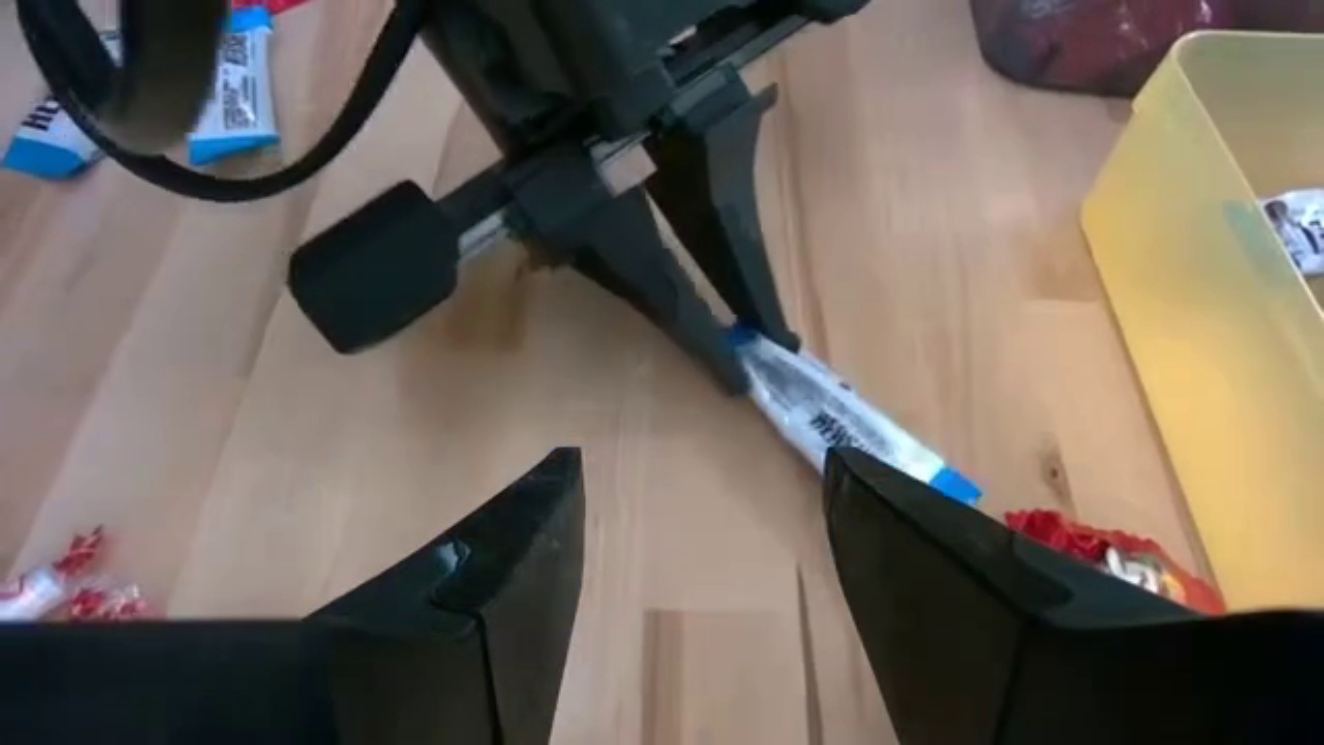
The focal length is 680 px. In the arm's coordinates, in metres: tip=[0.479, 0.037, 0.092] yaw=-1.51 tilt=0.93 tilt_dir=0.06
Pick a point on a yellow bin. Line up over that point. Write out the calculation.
Yellow bin: at (1221, 145)
Spot straight below the gripper: (695, 614)
Error right in the image ≈ 0.148 m
Error up in the image ≈ 0.111 m
Image right, in the arm's axes = (cos(yaw), sin(yaw)) = (cos(-1.51), sin(-1.51)) = (0.061, -0.998)
Image up, in the arm's axes = (-sin(yaw), cos(yaw)) = (0.998, 0.061)
Move = error right × image right + error up × image up = 0.148 × (0.061, -0.998) + 0.111 × (0.998, 0.061) = (0.120, -0.141) m
Goal = tip + move = (0.479, 0.037) + (0.120, -0.141) = (0.599, -0.104) m
Distance to move = √(0.120² + (-0.141)²) = 0.185 m
Lined up before moving (within 0.02 m)? 0.185 ≥ 0.02, so no
